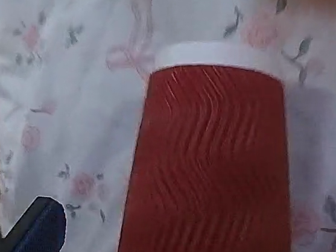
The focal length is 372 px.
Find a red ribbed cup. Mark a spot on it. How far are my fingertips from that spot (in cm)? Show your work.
Where the fingertips would meet: pixel (220, 196), depth ≈ 12.9 cm
Red ribbed cup: pixel (207, 211), depth ≈ 12.4 cm
Ahead = object depth − fingertip depth = 12.4 − 12.9 = -0.5 cm
Right of the fingertips ≈ -0.4 cm
Down from the fingertips ≈ 0.4 cm
Distance = √(ahead² + right² + down²) = √((-0.5)² + (-0.4)² + 0.4²) = 0.8 cm
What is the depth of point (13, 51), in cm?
28.2
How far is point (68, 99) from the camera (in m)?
0.253
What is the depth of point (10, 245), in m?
0.081
